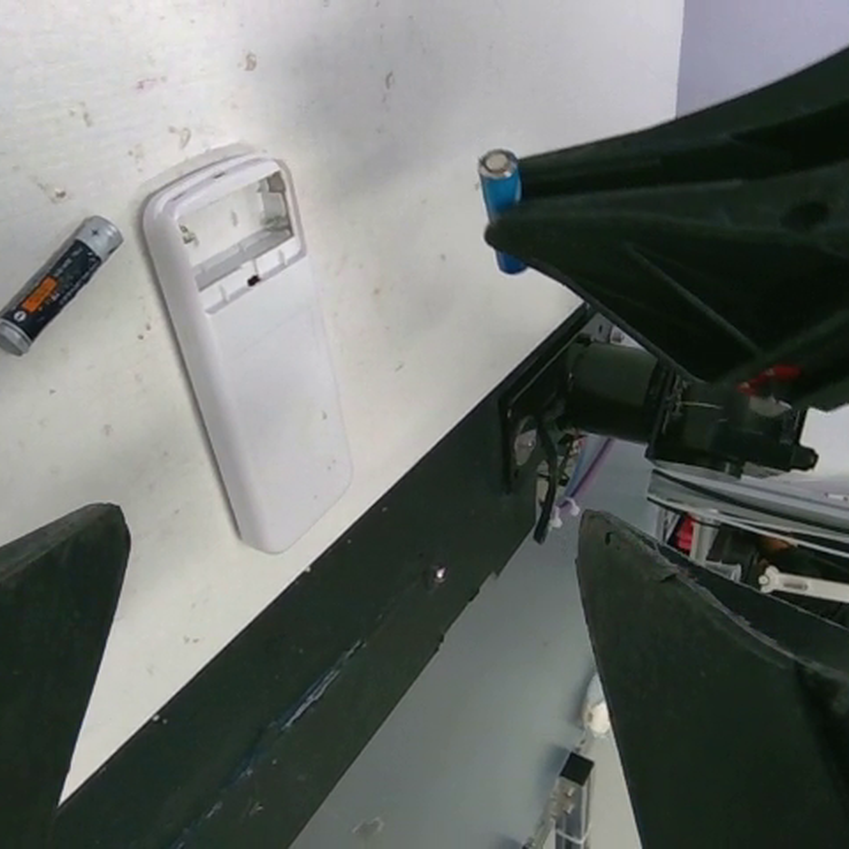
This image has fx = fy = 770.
<question>In the image, is the dark battery at x=39, y=301 down or up with respect to the blue battery at x=497, y=163?</question>
<answer>down</answer>
<question>What horizontal direction in the frame should the dark battery at x=39, y=301 be shifted so that it lines up with the gripper?</question>
<answer>right</answer>
<question>which way do i move the gripper sideways to line up with the blue battery at x=497, y=163?</question>
<answer>right</answer>
